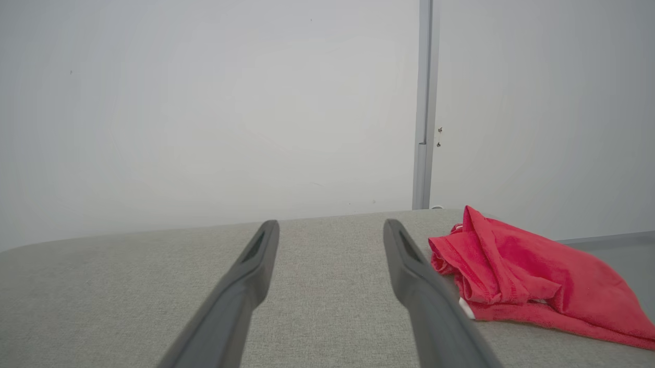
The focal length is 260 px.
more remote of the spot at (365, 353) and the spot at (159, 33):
The spot at (159, 33).
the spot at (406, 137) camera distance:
647 millimetres.
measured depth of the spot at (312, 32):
546 millimetres.
